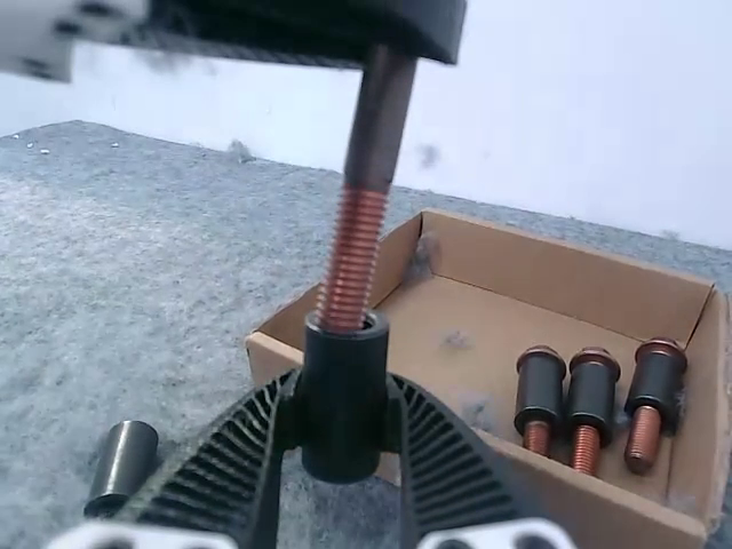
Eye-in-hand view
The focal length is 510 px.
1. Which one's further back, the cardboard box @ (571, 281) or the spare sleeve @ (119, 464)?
The cardboard box.
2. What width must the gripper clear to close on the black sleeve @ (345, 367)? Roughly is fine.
20 millimetres.
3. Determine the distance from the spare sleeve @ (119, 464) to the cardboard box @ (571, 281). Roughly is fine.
218 millimetres.
